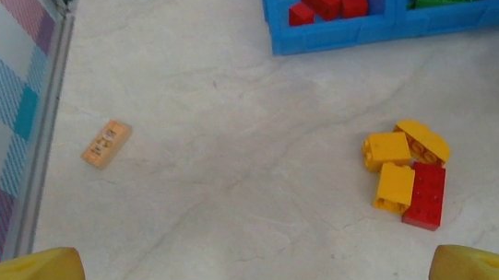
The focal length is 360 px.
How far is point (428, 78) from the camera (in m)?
0.454
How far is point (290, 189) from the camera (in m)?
0.400
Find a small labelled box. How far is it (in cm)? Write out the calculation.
Pixel: (104, 146)
Opposite edges: (91, 163), (123, 123)
Size in the image = √((123 − 91)² + (163 − 123)²) = 51 px
Actual size ≈ 6.1 cm
Depth = focal length × actual size ÷ size in the image = 360 × 6.1 ÷ 51 = 43.1 cm
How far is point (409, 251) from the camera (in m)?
0.352
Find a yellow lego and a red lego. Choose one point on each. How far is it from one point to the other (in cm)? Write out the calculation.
Yellow lego: at (383, 146), depth ≈ 38.0 cm
Red lego: at (424, 213), depth ≈ 35.0 cm
Gap across the image ≈ 7.0 cm
Depth gap = 38.0 − 35.0 = 3.0 cm
Distance = √(gap across the image² + depth gap²) = √(7.0² + 3.0²) = 7.6 cm
